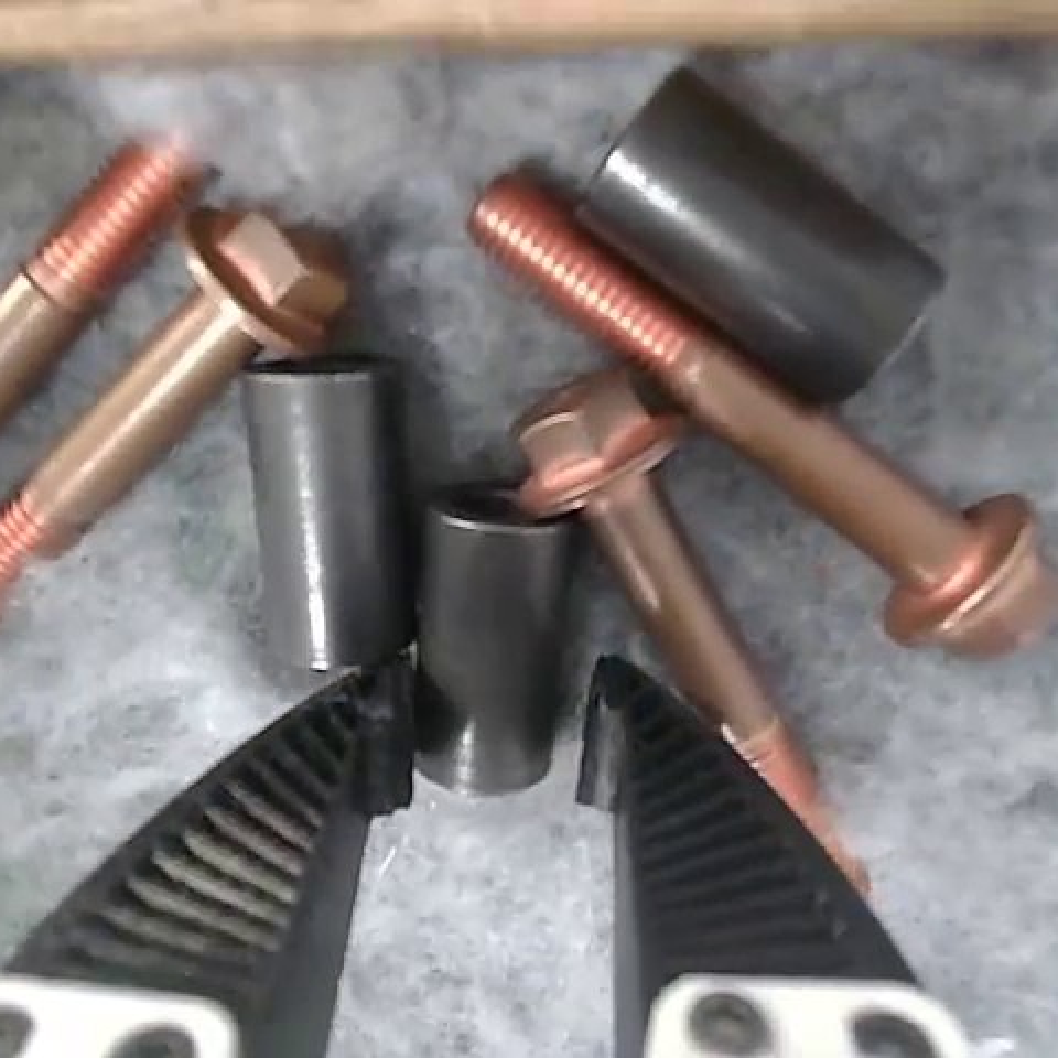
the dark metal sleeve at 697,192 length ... 0.035 m
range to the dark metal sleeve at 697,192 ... 0.099 m
